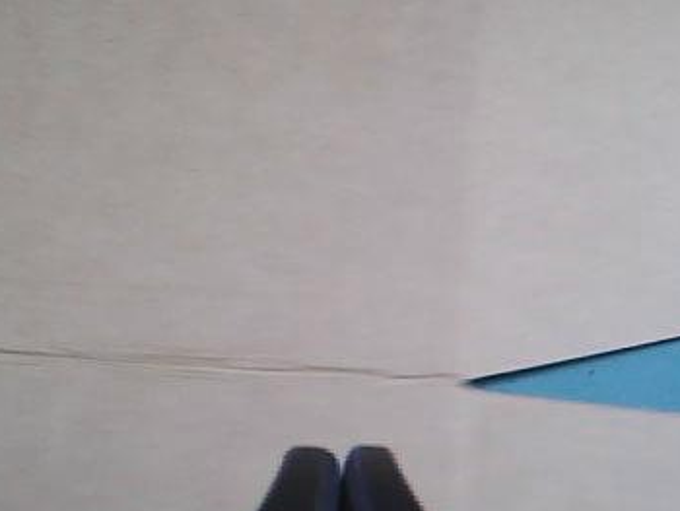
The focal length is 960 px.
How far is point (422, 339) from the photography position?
0.242 meters

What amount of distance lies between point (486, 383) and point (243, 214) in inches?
3.02

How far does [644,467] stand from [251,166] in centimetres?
12.5

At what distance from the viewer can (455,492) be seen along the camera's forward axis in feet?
0.745

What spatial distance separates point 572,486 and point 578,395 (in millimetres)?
22

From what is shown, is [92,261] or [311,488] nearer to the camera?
[311,488]

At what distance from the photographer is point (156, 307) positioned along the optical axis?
0.243m

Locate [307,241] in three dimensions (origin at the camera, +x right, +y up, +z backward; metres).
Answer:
(-0.008, 0.004, -0.251)

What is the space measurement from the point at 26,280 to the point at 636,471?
158 millimetres

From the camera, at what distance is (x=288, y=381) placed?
0.777 feet

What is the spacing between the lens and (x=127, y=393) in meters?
0.234

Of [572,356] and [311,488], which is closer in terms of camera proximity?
[311,488]

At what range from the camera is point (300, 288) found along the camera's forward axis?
0.809ft

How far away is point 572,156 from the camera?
0.864ft

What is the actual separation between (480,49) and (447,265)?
68 millimetres

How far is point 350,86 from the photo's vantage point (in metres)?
0.271

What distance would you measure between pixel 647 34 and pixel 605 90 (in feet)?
0.078

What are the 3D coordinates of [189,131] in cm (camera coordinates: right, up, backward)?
(-4.1, 3.4, -26.4)

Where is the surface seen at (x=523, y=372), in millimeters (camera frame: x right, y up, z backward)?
(46, -29, -240)

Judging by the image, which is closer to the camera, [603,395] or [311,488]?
[311,488]

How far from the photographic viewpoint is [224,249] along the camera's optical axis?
0.250m
